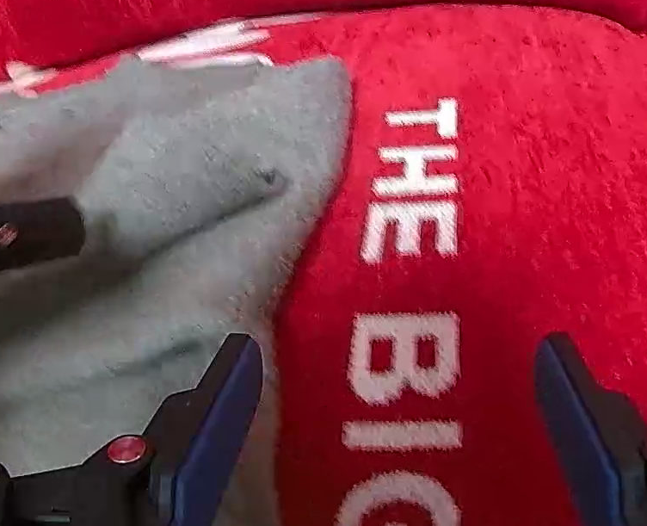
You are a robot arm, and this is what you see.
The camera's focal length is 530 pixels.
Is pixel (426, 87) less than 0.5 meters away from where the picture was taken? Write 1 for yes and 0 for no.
1
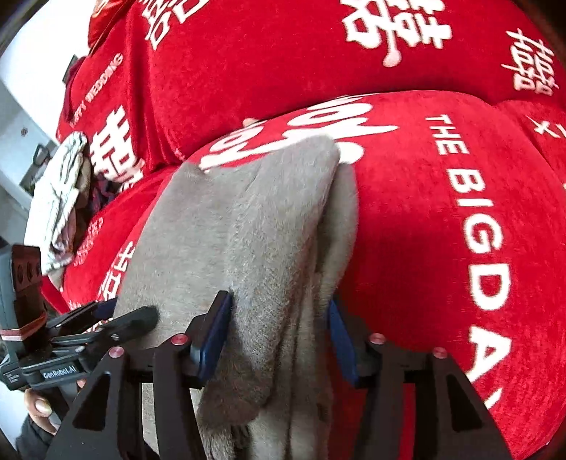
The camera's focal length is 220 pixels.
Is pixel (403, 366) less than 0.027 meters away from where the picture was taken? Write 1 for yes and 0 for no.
0
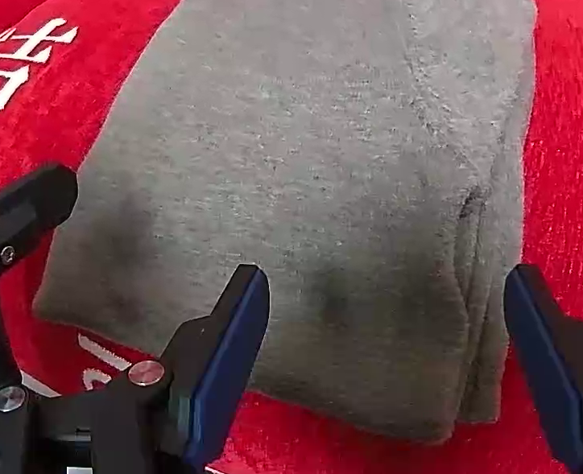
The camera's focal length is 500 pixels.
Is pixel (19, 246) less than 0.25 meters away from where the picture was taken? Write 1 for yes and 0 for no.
1
